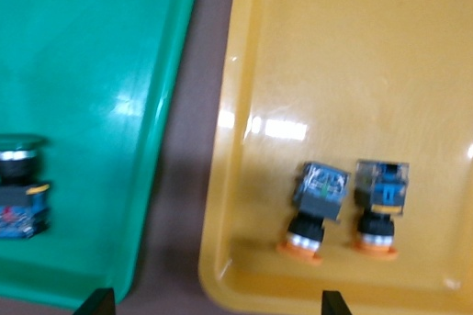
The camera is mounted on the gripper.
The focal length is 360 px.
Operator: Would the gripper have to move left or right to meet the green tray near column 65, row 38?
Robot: Left.
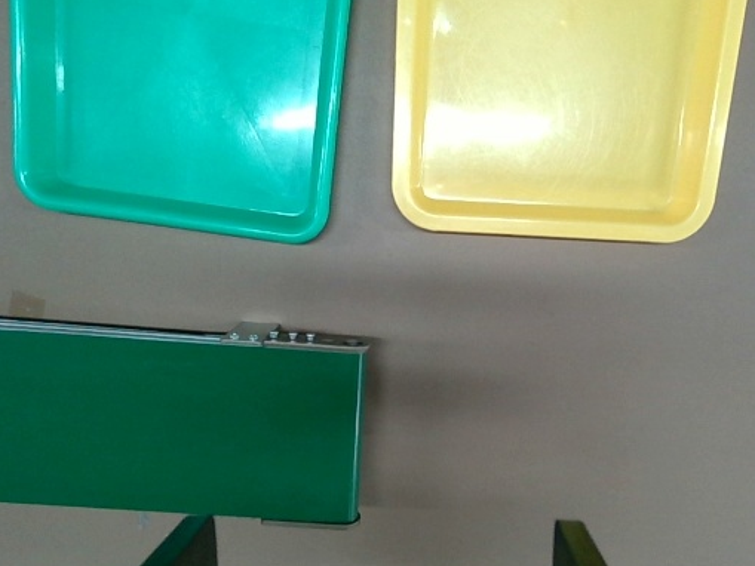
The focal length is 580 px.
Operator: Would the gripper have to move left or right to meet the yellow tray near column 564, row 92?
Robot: Right.
